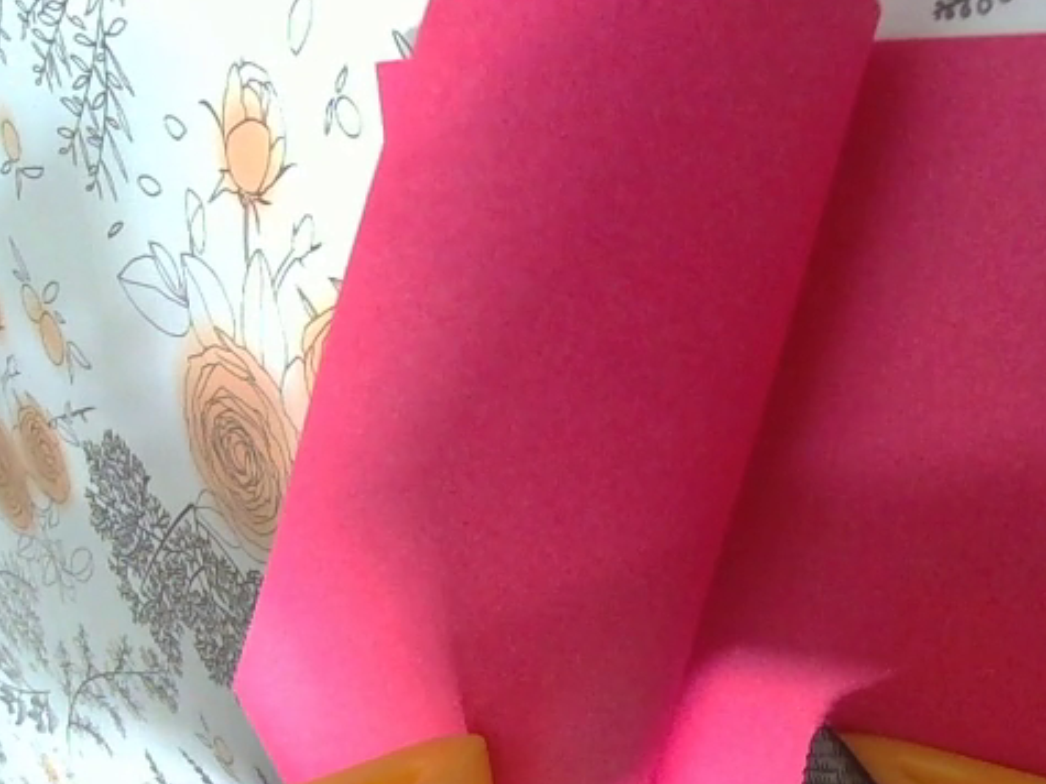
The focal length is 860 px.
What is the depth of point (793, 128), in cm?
6.7
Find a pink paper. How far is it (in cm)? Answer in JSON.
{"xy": [595, 205], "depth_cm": 6.9}
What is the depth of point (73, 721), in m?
0.28
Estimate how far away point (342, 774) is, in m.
0.08
